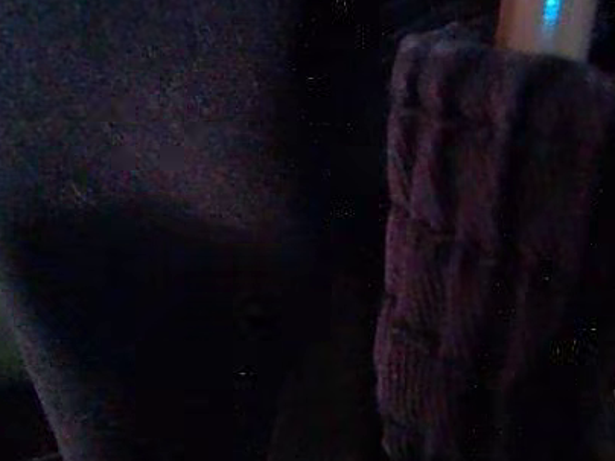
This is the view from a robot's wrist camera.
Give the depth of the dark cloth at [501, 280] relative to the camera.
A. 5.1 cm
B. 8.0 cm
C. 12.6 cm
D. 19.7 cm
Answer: A. 5.1 cm
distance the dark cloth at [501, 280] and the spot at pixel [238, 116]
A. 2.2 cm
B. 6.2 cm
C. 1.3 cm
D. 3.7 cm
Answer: D. 3.7 cm
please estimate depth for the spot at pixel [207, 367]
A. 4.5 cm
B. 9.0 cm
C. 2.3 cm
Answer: B. 9.0 cm
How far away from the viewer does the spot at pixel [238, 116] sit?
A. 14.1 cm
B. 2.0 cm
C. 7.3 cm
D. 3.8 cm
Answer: C. 7.3 cm
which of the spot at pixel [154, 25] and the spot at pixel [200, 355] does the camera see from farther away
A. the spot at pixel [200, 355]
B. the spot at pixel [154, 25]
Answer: A. the spot at pixel [200, 355]
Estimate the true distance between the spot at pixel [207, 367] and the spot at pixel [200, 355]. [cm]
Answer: 0.2 cm.
